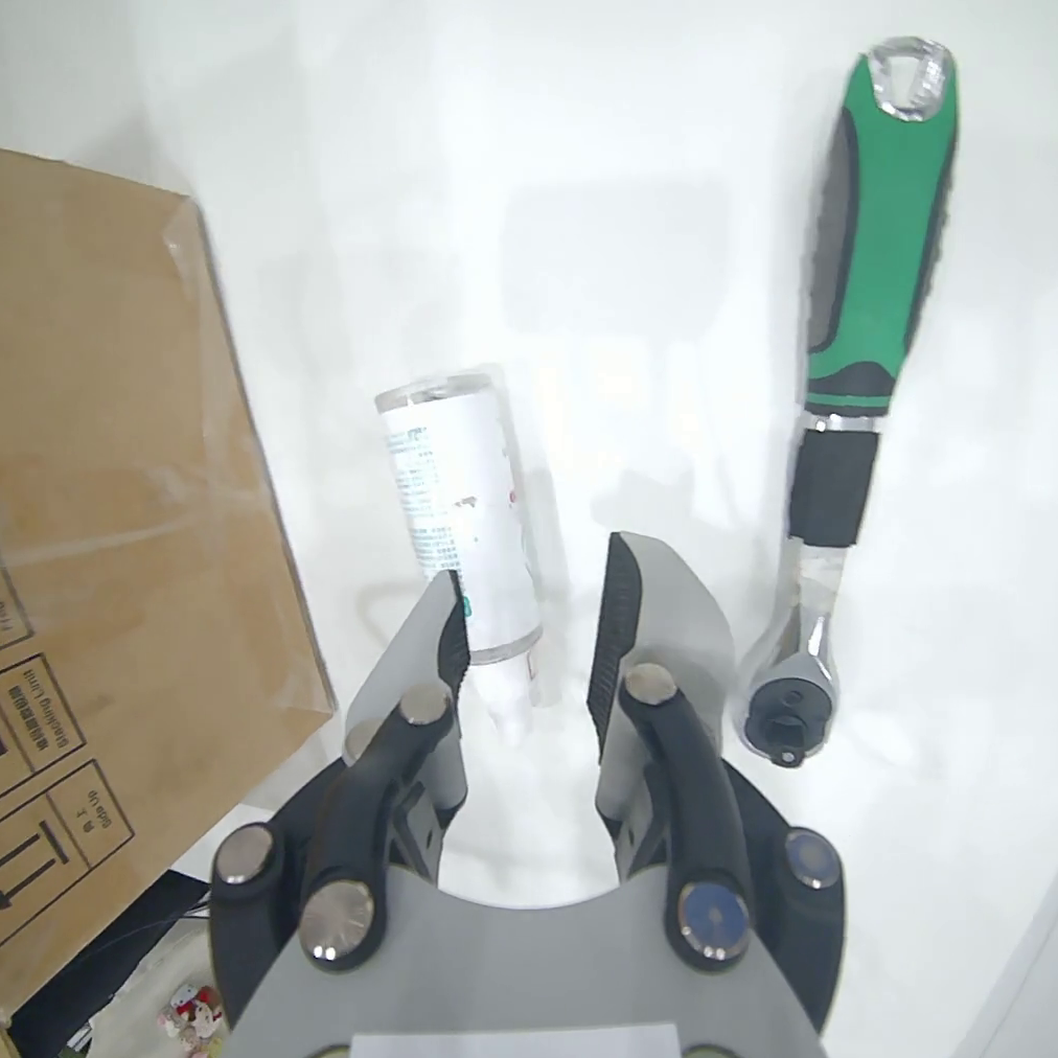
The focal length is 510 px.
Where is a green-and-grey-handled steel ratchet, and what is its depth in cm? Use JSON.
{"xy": [892, 151], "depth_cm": 10.6}
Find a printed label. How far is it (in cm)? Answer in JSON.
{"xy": [46, 833], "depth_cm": 14.2}
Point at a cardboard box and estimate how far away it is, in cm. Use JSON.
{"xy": [107, 657], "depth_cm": 16.2}
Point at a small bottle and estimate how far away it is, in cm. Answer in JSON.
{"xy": [445, 431], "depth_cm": 14.8}
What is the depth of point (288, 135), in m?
0.171
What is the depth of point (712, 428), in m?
0.165
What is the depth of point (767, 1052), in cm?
4.9
